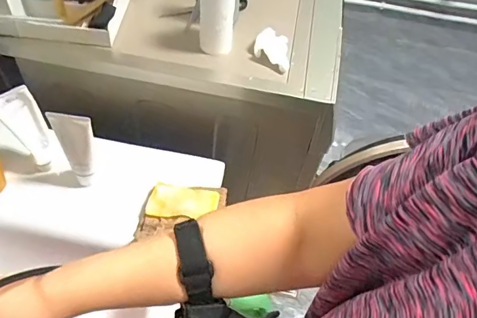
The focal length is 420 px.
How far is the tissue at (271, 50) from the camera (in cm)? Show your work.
Edge pixels: (254, 40), (289, 63)
Physical size ≈ 7.1 cm
Size in the image = √((289 - 254)² + (63 - 40)²) = 42 px
Depth = focal length × physical size / size in the image = 420 × 7.1 / 42 = 71.0 cm
